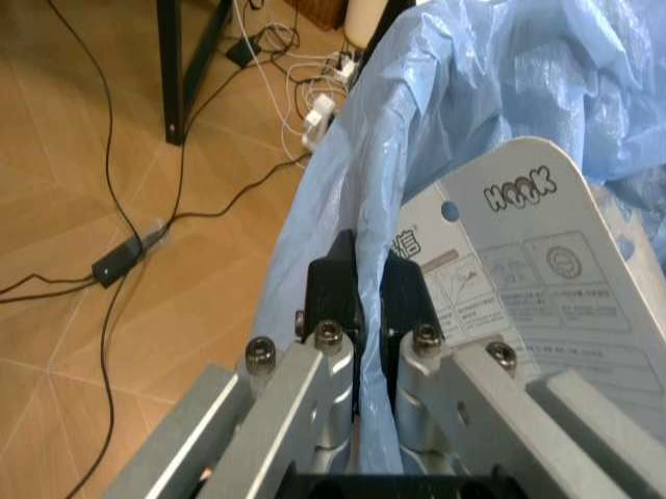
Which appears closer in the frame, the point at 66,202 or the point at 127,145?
the point at 66,202

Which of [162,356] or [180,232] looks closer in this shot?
[162,356]

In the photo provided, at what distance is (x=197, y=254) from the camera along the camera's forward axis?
1012mm

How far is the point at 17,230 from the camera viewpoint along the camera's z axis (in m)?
0.888

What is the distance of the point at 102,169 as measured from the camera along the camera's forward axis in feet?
3.438

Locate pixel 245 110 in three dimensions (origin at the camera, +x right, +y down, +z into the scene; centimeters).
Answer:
(-35.5, -43.7, 137.0)

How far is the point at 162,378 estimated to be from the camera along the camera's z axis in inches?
32.65

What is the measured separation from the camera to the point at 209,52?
1376 millimetres

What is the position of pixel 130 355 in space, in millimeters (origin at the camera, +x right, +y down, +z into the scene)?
(-502, 189, 832)

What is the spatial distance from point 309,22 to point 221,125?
0.875 meters

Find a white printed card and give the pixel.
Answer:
[531, 282]

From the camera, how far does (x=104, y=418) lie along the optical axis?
29.79 inches

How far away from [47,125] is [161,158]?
0.347 metres

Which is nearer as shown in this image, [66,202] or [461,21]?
[461,21]

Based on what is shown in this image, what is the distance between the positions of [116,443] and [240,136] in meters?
0.864

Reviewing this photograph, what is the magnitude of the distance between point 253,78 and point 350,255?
1.529 metres

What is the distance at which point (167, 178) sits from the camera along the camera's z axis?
3.630 feet

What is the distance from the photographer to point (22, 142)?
100.8 cm
